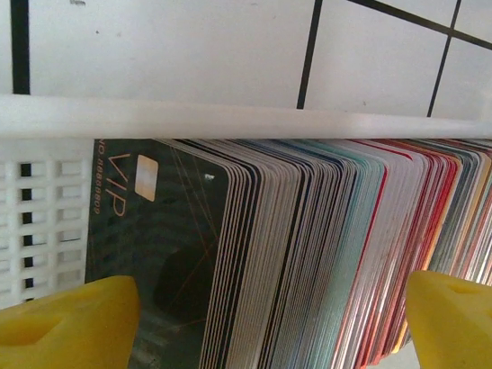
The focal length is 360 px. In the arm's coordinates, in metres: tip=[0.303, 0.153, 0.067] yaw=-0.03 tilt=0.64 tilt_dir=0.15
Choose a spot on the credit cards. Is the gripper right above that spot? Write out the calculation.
Credit cards: at (335, 247)
Going straight down, the gripper lands at: (269, 291)
Gap right in the image ≈ 0.021 m
Gap up in the image ≈ 0.007 m
Image right, in the arm's axes = (cos(yaw), sin(yaw)) = (cos(-0.03), sin(-0.03)) = (1.000, -0.030)
Image up, in the arm's axes = (-sin(yaw), cos(yaw)) = (0.030, 1.000)
Move = gap right * image right + gap up * image up = 0.021 * (1.000, -0.030) + 0.007 * (0.030, 1.000) = (0.021, 0.006) m
New position = tip + move = (0.303, 0.153) + (0.021, 0.006) = (0.324, 0.159) m
Distance to move = sqrt(0.021^2 + 0.006^2) = 0.022 m
Lined up (within 0.02 m)? 0.022 >= 0.02, so no
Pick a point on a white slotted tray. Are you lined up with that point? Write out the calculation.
White slotted tray: at (155, 116)
Going straight down, the gripper lands at: (269, 291)
Gap right in the image ≈ -0.019 m
Gap up in the image ≈ 0.047 m
Image right, in the arm's axes = (cos(yaw), sin(yaw)) = (cos(-0.03), sin(-0.03)) = (1.000, -0.030)
Image up, in the arm's axes = (-sin(yaw), cos(yaw)) = (0.030, 1.000)
Move = gap right * image right + gap up * image up = -0.019 * (1.000, -0.030) + 0.047 * (0.030, 1.000) = (-0.018, 0.048) m
New position = tip + move = (0.303, 0.153) + (-0.018, 0.048) = (0.285, 0.201) m
Distance to move = sqrt((-0.018)^2 + 0.048^2) = 0.051 m
Lined up (within 0.02 m)? 0.051 >= 0.02, so no
